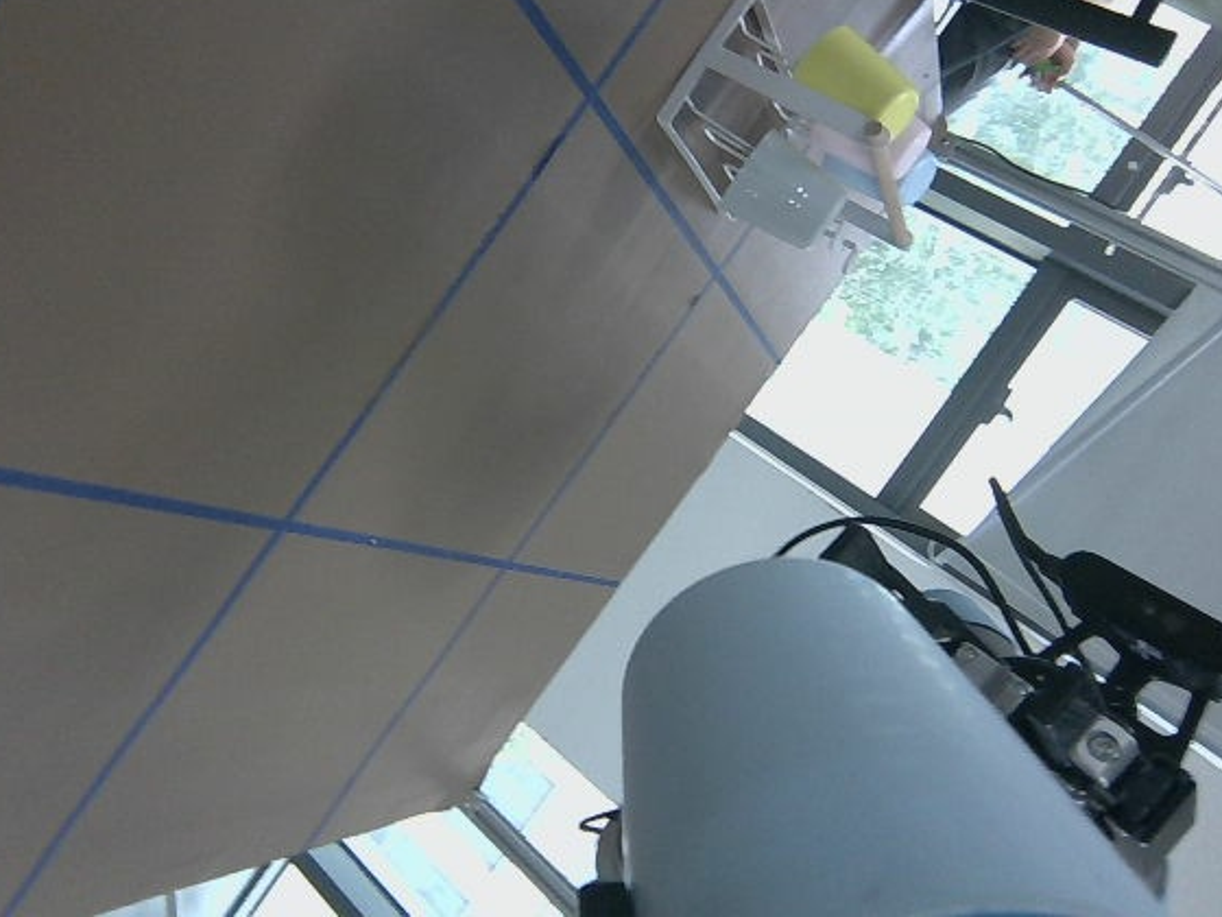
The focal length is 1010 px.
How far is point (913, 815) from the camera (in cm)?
12.3
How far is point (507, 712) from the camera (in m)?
1.39
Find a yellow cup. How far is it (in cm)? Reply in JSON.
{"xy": [839, 66], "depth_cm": 80.2}
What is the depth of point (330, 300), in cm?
65.8
